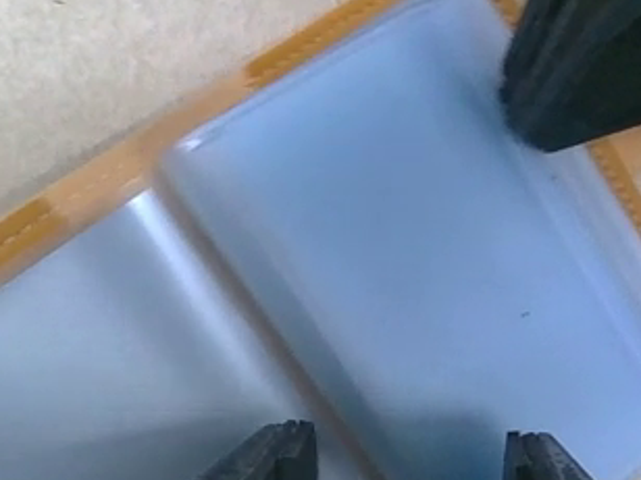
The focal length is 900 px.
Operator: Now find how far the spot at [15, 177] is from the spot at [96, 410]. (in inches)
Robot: 1.5 inches
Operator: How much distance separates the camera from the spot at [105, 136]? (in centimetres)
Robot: 15.6 centimetres
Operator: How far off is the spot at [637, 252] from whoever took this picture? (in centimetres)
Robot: 17.7 centimetres
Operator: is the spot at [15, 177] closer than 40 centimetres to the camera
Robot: yes
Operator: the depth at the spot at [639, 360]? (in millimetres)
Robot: 166 millimetres
